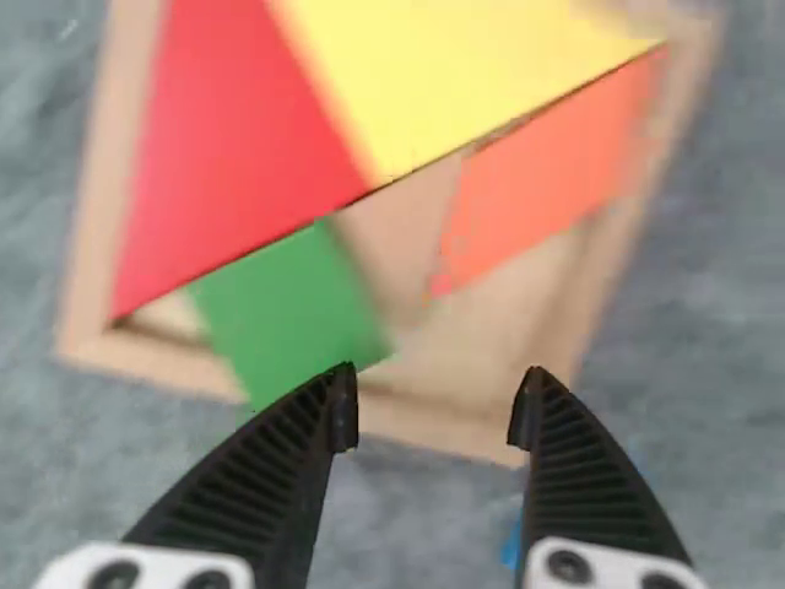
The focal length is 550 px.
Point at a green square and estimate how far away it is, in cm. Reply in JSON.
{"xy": [287, 312], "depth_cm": 12.8}
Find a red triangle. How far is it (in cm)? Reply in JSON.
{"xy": [243, 160], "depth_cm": 11.9}
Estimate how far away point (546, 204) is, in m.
0.130
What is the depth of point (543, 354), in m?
0.145
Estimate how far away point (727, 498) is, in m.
0.174
